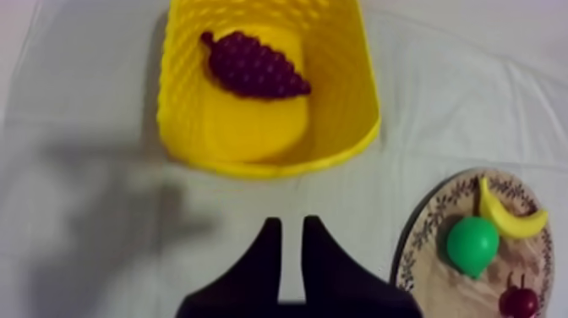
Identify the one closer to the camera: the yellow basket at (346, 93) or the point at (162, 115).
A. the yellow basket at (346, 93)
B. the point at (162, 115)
B. the point at (162, 115)
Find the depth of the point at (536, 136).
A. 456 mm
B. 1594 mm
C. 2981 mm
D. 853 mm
A. 456 mm
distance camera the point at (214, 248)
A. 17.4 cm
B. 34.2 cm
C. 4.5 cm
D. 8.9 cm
B. 34.2 cm
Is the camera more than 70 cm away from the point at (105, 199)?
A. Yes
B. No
B. No
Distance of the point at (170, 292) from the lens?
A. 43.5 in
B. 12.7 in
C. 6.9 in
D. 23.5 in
B. 12.7 in
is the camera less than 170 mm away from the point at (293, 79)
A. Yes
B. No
B. No
